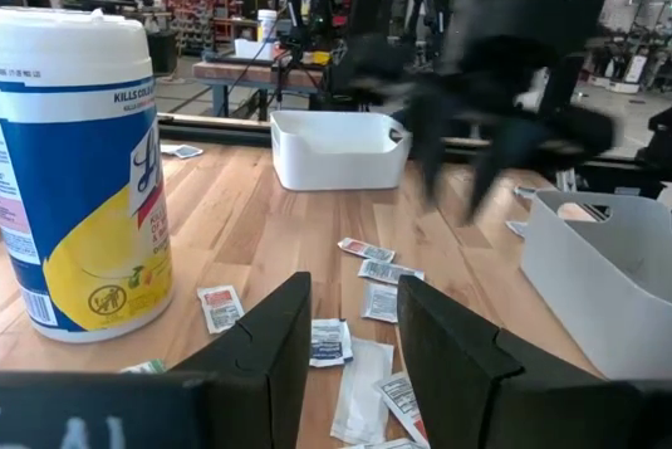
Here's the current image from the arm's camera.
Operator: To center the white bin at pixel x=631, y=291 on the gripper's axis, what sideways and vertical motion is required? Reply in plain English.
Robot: You'd move 19.4 centimeters to the right and 7.8 centimeters down.
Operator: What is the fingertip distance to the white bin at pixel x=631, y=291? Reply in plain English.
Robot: 25.4 centimeters from the fingertips.
